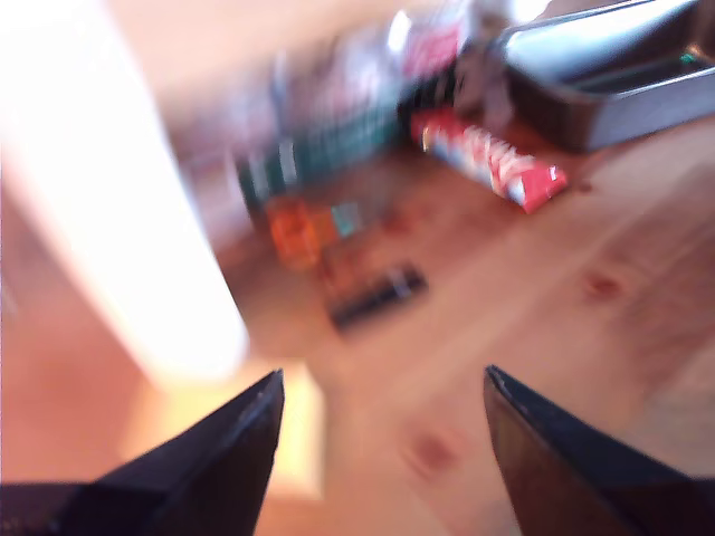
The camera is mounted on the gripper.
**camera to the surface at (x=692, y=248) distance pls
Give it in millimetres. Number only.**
350

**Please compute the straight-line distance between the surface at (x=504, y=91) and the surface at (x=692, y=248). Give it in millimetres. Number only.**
220

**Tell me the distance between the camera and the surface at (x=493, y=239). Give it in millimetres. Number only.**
384

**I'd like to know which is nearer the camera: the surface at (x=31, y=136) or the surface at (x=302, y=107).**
surface at (x=31, y=136)

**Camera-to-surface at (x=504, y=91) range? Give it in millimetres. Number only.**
473

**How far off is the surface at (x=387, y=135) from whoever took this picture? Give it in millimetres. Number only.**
459

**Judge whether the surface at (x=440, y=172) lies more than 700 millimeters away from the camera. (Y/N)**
N

